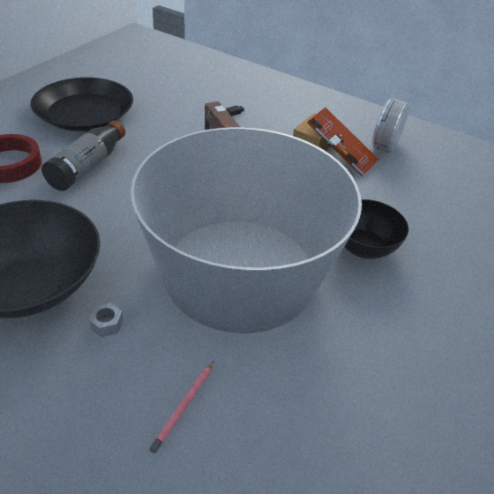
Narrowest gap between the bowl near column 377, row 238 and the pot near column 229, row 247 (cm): 2.3
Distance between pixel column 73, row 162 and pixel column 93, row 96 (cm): 26.6
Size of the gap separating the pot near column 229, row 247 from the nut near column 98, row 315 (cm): 5.7
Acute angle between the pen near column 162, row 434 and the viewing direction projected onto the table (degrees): 24
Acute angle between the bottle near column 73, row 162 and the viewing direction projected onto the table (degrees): 22
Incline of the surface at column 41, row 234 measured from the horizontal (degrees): 45
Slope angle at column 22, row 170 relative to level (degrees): 89
